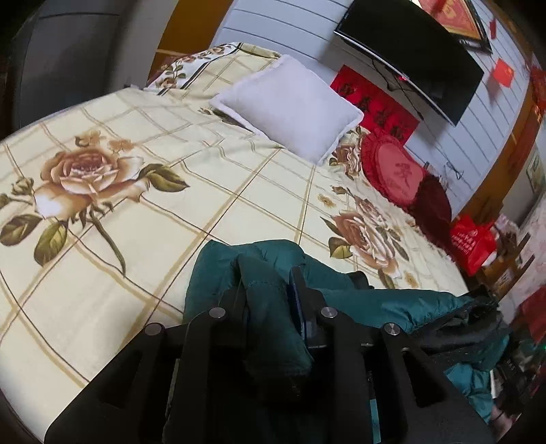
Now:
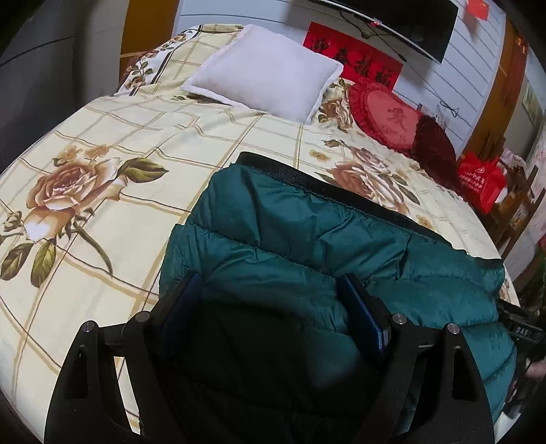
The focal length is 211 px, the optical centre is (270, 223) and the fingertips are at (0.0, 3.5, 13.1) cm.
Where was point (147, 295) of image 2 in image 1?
[158, 302]
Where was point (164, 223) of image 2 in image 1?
[181, 238]
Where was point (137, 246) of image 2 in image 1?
[152, 254]
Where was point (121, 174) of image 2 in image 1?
[144, 176]
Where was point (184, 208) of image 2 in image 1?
[201, 228]
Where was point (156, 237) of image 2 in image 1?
[171, 249]
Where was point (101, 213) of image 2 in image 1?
[119, 211]
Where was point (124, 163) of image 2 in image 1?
[147, 166]
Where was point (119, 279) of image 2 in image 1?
[131, 281]
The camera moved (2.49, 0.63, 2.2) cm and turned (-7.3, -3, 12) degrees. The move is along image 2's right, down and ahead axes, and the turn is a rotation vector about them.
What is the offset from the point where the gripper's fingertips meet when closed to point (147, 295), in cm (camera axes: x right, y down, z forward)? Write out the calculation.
In image 1: (158, 302)
Lens distortion: too large to triangulate
Depth by eye ≈ 13.8 cm
Right of the camera ≈ -9.6 cm
Down from the camera ≈ 5.6 cm
From the fingertips = (right, down, depth) − fingertips = (-9.6, 5.6, 13.8) − (0.0, 3.5, 13.1) = (-9.6, 2.1, 0.7) cm
Between the fingers? no
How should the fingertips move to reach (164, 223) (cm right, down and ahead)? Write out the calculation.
In image 1: (181, 238)
Lens distortion: too large to triangulate
Depth by eye ≈ 19.0 cm
Right of the camera ≈ -10.4 cm
Down from the camera ≈ 0.0 cm
From the fingertips = (right, down, depth) − fingertips = (-10.4, 0.0, 19.0) − (0.0, 3.5, 13.1) = (-10.4, -3.5, 5.9) cm
Between the fingers? no
